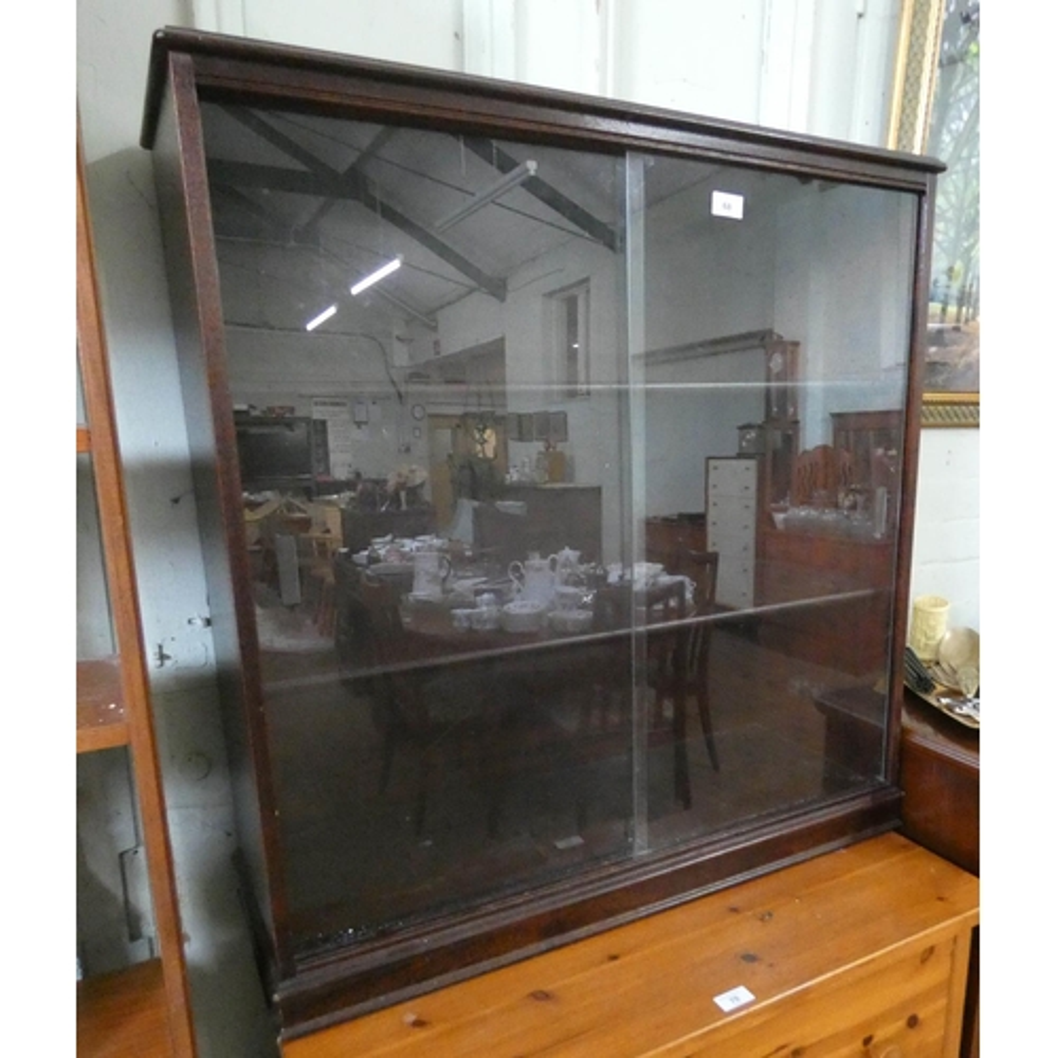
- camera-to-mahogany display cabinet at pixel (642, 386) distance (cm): 92.8
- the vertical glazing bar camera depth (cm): 92.5
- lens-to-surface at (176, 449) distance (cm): 88.8
